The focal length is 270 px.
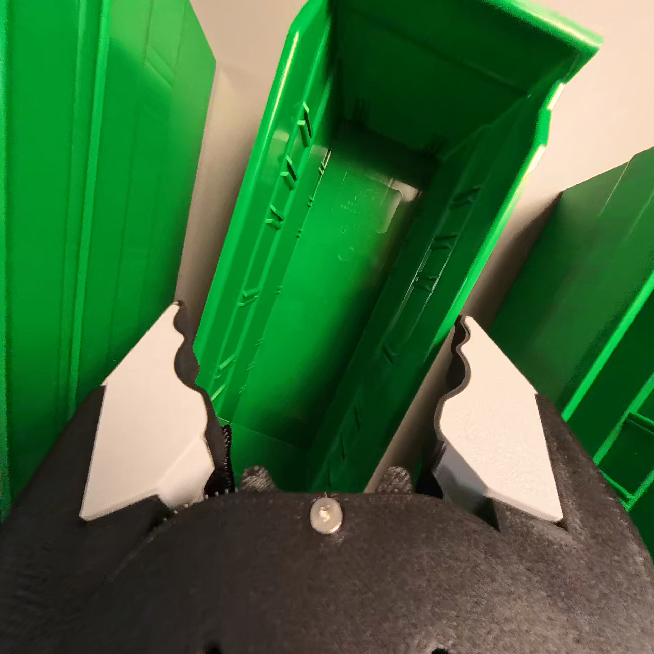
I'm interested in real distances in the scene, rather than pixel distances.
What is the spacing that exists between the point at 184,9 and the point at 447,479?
235 millimetres

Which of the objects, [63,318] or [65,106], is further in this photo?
[63,318]

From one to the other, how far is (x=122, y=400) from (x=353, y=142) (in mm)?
204

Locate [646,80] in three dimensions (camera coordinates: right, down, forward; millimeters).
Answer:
(212, -164, 182)

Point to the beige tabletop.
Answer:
(601,106)

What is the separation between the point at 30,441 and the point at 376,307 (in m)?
0.208

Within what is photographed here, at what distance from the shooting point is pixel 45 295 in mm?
109

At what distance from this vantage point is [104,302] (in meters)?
0.141

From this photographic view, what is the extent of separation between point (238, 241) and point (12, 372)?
99mm

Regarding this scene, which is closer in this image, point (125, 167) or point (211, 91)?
point (125, 167)

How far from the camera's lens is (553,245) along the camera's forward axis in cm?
18.6

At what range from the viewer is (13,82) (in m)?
0.081

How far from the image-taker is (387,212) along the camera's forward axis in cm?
20.4

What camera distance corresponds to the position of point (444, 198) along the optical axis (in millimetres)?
168

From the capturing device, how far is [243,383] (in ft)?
0.763

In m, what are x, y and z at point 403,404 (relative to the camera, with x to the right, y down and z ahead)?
(0.037, 0.038, 0.133)

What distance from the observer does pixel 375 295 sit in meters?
0.220

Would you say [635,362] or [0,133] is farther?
[635,362]
